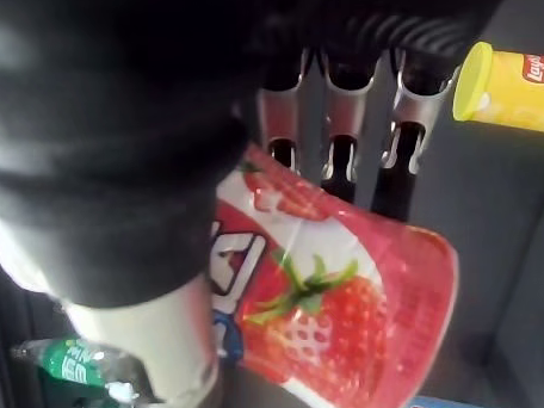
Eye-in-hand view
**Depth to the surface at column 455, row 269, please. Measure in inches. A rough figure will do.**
4in, roughly.

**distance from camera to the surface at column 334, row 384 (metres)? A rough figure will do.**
I'd estimate 0.08m.

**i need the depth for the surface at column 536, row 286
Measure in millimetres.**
That's 470mm.

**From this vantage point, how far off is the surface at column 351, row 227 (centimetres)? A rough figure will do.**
9cm.

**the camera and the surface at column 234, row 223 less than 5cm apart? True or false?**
false

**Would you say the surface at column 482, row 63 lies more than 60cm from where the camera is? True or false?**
false

